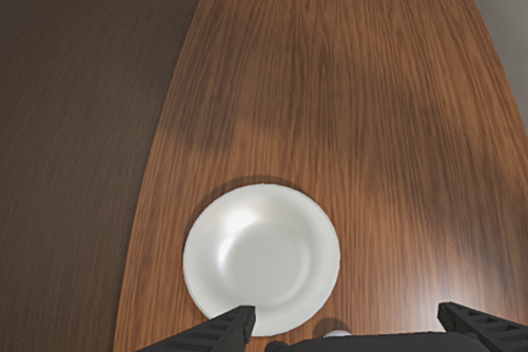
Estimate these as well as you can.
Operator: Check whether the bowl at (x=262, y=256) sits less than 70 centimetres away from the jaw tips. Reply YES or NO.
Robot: YES
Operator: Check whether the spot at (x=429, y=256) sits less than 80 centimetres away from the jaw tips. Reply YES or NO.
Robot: YES
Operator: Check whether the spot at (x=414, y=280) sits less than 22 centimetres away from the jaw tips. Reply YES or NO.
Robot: NO
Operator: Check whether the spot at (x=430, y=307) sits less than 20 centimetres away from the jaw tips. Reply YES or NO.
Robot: NO
